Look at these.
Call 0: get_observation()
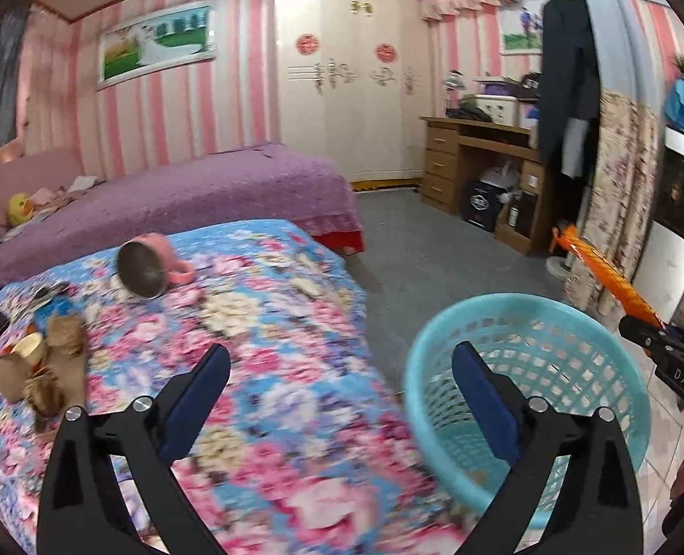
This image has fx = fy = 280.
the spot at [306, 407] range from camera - 17.7 centimeters
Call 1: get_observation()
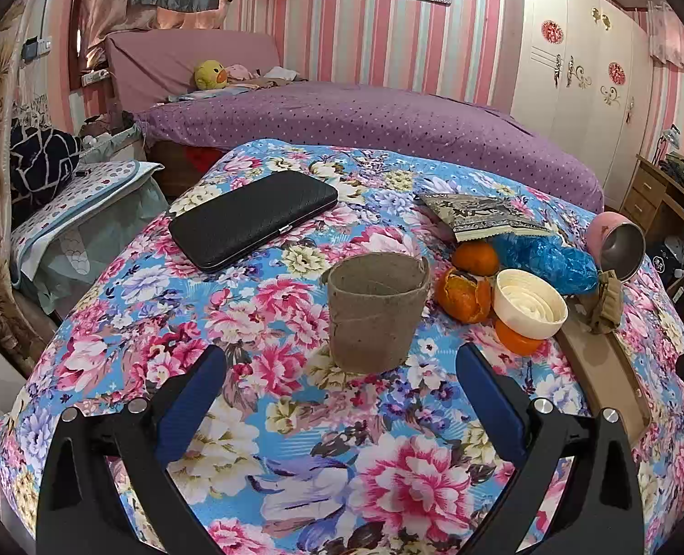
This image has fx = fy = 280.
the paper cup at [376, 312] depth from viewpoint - 12.0 centimeters
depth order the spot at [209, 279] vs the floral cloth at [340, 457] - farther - The spot at [209, 279]
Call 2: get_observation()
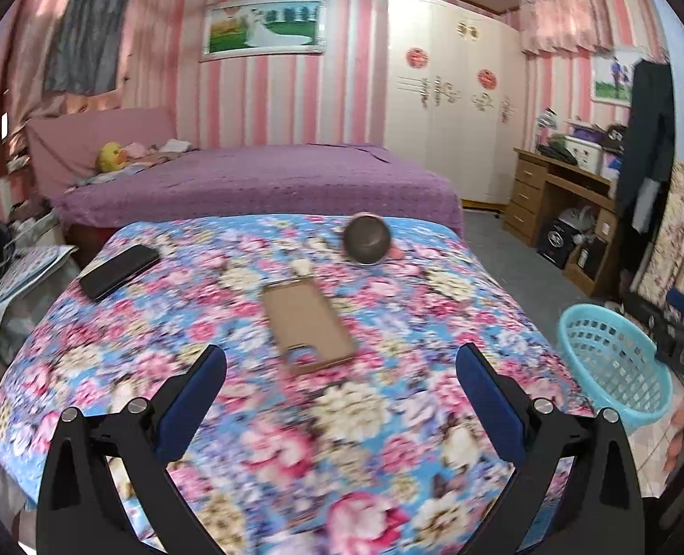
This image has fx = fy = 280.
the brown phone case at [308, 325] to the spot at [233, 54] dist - 313.1 centimeters
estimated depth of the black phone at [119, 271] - 34.1 centimeters
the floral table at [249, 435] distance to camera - 18.5 centimeters
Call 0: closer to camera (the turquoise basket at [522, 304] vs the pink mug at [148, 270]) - The turquoise basket
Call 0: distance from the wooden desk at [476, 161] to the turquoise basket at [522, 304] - 192.7 centimeters
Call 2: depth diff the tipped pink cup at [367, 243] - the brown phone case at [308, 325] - 14.8 centimeters
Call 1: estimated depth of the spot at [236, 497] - 8.4 centimeters
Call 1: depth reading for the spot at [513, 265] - 20.3 centimeters
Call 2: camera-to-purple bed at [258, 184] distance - 102.6 centimeters
